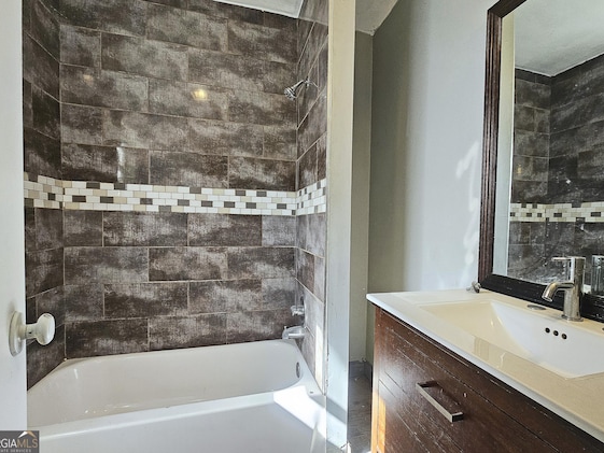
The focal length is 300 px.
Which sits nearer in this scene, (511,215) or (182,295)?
(511,215)

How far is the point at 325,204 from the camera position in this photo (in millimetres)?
1558

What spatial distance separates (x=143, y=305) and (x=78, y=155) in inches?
41.0

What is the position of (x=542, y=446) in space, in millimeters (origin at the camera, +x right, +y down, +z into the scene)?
(415, 379, 498)

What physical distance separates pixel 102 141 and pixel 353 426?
2409mm

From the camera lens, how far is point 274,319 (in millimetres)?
2255

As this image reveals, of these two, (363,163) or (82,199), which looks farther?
(363,163)

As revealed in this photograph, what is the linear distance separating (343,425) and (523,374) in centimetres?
125

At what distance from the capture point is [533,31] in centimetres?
110

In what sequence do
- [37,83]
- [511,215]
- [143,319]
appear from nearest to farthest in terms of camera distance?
[511,215], [37,83], [143,319]

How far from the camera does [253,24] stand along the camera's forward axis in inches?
84.9

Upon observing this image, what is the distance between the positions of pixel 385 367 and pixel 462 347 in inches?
17.9

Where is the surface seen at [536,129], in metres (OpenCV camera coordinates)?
(0.88, -0.36, 1.08)

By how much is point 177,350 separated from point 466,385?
6.31ft

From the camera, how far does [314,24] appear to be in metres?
1.79

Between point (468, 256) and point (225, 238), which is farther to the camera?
point (225, 238)

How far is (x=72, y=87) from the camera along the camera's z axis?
194cm

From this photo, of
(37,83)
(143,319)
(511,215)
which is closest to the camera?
(511,215)

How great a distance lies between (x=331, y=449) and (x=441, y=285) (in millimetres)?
1000

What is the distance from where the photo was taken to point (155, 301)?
82.3 inches

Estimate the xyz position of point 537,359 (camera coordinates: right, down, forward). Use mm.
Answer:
(706, 399, 863)

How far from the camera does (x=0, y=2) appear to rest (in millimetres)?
613

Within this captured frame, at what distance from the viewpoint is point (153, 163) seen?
6.74ft
